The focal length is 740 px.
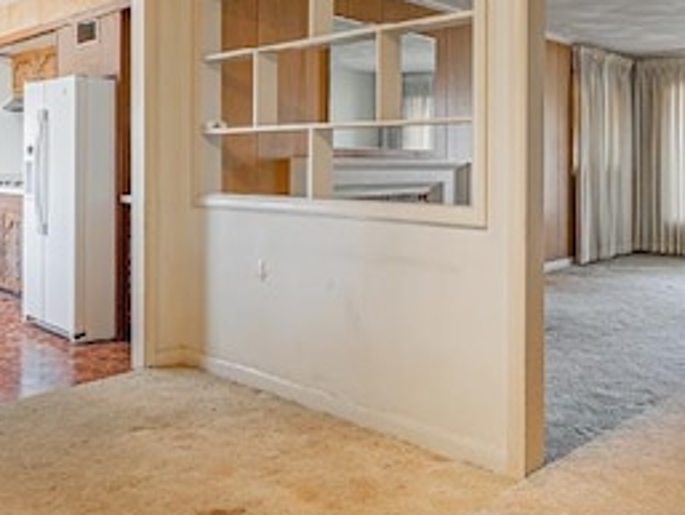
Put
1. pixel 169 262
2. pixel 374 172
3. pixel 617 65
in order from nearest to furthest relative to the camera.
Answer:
pixel 169 262 < pixel 374 172 < pixel 617 65

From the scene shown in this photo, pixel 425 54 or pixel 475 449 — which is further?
pixel 425 54

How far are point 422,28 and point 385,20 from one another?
2.93 meters

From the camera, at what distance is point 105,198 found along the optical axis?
479cm

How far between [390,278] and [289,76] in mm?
1890

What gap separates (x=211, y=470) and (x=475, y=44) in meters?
1.86

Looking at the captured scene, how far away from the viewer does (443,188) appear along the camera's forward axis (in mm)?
5779

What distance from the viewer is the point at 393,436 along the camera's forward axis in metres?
3.19

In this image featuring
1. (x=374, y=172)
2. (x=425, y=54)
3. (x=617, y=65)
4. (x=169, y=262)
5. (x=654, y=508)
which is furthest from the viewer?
(x=617, y=65)

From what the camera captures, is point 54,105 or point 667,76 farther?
point 667,76

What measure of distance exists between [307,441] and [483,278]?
1.00 meters

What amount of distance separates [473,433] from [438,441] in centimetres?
17

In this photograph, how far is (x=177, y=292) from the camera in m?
4.24

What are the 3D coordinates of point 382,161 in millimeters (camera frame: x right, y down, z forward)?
(283, -698, 5183)

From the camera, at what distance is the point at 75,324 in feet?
15.8

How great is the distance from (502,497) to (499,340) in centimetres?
53

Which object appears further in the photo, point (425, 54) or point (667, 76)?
point (667, 76)

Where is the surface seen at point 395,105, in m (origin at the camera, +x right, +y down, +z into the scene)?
(0.24, -0.68, 3.22)

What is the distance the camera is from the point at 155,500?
2.60 m

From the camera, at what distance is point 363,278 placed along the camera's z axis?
10.8 feet

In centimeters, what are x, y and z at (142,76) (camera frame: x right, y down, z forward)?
(-109, -100, 394)

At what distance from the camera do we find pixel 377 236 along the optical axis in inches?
126

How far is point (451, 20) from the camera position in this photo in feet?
9.33
